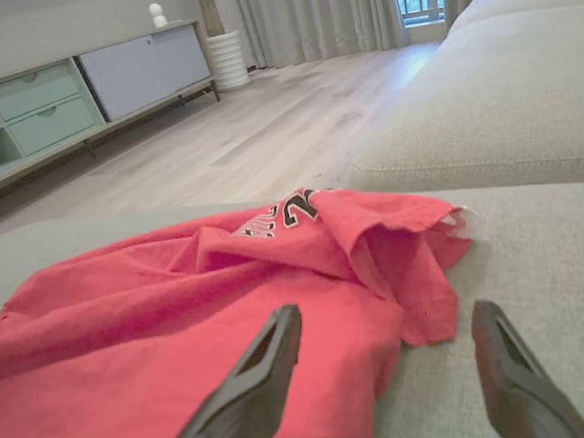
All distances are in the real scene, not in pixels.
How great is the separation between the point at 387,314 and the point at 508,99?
48.7cm

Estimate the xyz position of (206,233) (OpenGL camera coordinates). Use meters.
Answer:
(-0.043, -0.008, -0.230)

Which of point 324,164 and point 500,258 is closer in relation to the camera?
point 500,258

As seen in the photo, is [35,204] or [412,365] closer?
[412,365]

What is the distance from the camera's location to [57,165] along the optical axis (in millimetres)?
2579

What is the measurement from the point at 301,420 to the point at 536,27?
3.557ft

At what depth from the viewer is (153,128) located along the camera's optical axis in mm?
2910

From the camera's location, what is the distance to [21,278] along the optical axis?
409 millimetres

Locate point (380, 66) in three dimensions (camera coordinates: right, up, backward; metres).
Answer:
(0.604, 1.030, -2.966)

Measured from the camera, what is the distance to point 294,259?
0.199 meters

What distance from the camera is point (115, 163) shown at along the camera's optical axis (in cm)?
235.5

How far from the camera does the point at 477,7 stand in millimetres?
1640

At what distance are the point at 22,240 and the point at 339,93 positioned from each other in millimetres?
2191

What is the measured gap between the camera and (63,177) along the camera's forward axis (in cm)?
237.9

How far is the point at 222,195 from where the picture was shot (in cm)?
158.3

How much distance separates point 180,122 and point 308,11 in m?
1.576

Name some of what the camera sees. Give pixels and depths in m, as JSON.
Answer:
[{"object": "garment", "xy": [131, 351], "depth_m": 0.198}]

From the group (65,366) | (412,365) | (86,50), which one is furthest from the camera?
(86,50)
